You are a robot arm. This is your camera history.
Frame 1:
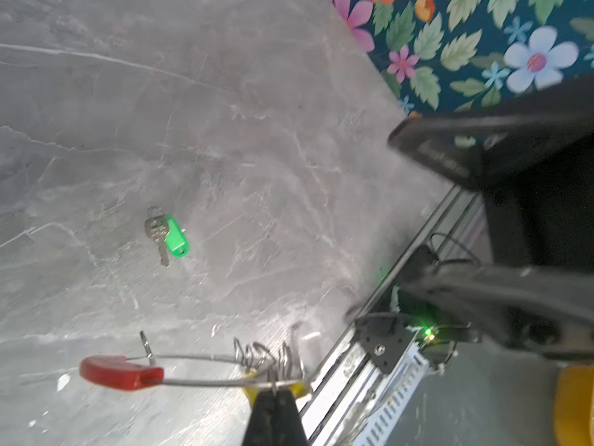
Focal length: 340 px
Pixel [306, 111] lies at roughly 51.7 cm from the camera.
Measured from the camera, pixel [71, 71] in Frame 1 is 36.9 cm away.
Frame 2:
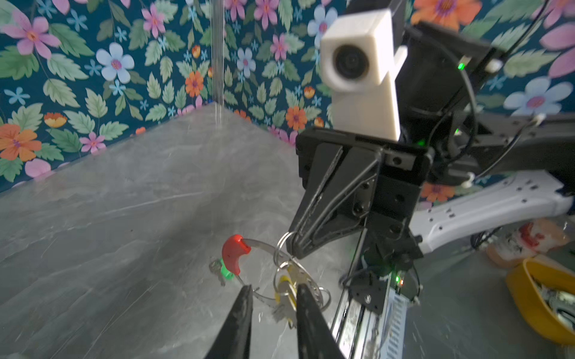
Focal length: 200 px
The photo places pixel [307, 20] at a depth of 57.0 cm.
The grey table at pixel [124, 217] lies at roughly 45.1 cm from the camera.
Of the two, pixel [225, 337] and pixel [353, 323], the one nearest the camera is pixel [225, 337].
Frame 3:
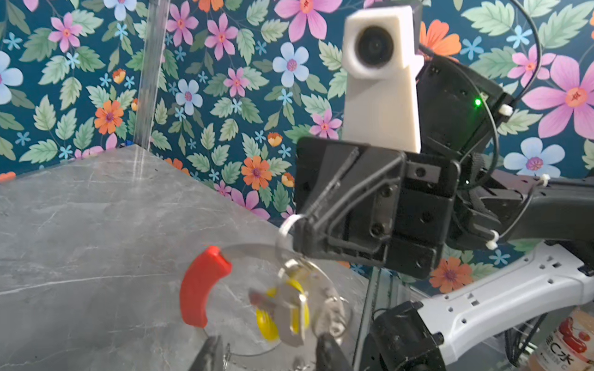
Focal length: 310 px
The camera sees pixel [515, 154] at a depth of 60.7 cm.
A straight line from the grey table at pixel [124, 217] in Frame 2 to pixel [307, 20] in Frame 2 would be 67.2 cm long.
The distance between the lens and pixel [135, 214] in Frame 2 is 45.8 cm.
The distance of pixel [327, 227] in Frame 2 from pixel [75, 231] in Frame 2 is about 52.5 cm.
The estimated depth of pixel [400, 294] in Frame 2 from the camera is 43.7 cm.
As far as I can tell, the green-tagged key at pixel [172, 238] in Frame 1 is 38.0 cm from the camera.
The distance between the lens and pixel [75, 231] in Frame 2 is 41.1 cm.
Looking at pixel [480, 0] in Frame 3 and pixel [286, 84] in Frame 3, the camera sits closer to pixel [480, 0] in Frame 3.
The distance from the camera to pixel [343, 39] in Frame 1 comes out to 59.1 cm.
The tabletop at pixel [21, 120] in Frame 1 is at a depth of 33.5 cm.
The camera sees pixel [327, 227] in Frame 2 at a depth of 14.8 cm.
